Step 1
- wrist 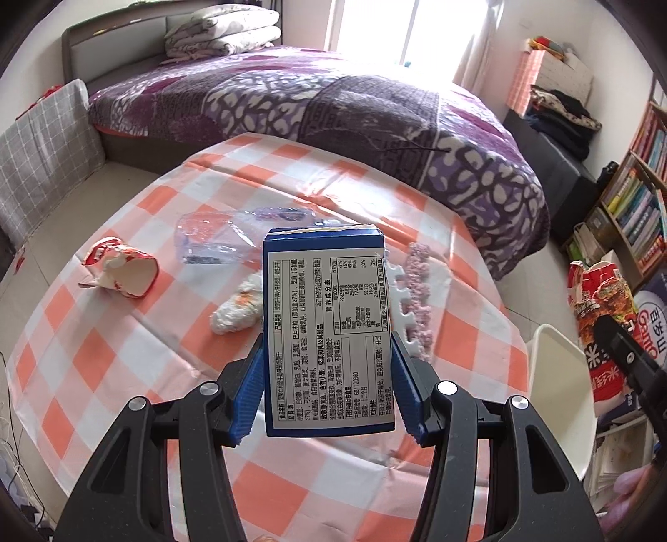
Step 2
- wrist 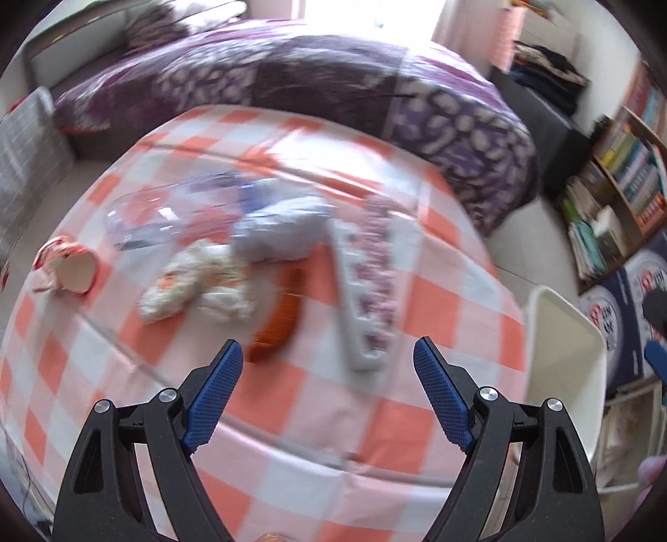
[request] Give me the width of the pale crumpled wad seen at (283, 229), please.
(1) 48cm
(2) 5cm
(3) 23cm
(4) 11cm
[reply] 2
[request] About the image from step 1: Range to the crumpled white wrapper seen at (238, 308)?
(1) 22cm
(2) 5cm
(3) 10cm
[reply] 1
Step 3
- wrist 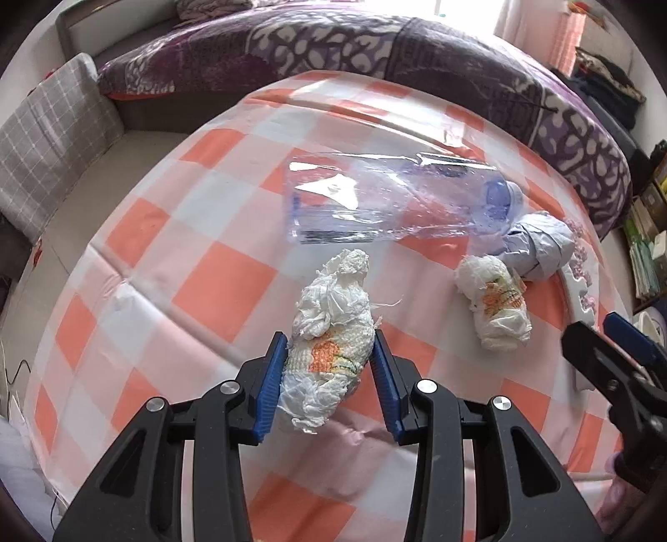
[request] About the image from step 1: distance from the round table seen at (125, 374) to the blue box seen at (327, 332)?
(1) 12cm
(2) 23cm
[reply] 2
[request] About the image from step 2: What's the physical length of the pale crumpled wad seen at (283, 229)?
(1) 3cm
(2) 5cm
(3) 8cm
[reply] 3
